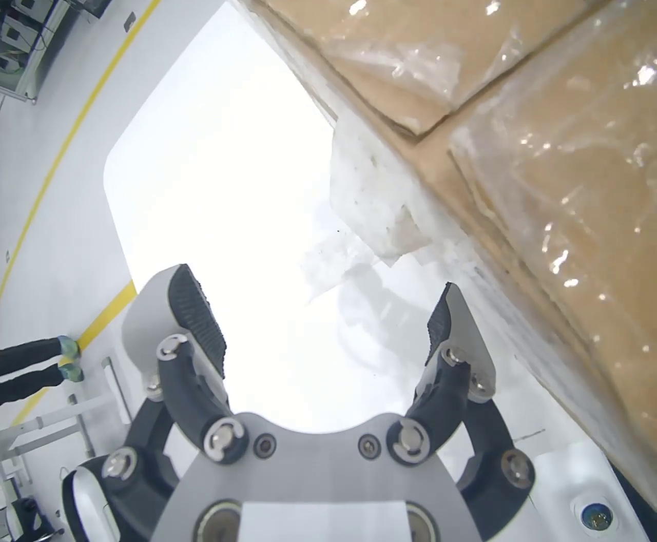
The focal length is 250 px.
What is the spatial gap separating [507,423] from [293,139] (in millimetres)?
319

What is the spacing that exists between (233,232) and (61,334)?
244.1 cm

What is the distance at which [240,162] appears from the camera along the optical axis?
0.281 m

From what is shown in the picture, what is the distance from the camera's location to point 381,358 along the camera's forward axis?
0.219 meters

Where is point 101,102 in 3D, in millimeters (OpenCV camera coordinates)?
(-1466, -1146, 1505)

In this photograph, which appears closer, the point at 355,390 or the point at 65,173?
the point at 355,390

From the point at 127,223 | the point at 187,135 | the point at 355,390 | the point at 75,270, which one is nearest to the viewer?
the point at 355,390

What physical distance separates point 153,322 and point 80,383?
2.395 meters

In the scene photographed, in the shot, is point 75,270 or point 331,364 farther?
point 75,270

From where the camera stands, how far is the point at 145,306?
83 mm

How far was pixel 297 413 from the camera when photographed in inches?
10.00

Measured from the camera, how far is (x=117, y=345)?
1424 mm

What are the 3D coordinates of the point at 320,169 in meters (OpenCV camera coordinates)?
(0.000, -0.103, 0.241)

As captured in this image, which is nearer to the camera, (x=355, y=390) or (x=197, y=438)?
(x=197, y=438)

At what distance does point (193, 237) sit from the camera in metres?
0.312

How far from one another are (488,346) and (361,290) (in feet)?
0.362

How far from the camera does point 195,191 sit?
31.0 cm

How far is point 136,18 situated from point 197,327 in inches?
94.48

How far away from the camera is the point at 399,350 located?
0.213m

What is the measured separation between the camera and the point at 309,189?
0.247 m

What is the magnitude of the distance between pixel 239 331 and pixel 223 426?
0.234 m

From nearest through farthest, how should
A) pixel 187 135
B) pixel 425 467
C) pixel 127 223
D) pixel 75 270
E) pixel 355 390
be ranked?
pixel 425 467
pixel 355 390
pixel 187 135
pixel 127 223
pixel 75 270

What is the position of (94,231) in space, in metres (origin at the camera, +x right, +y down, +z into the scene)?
(-1.478, -0.278, 1.521)
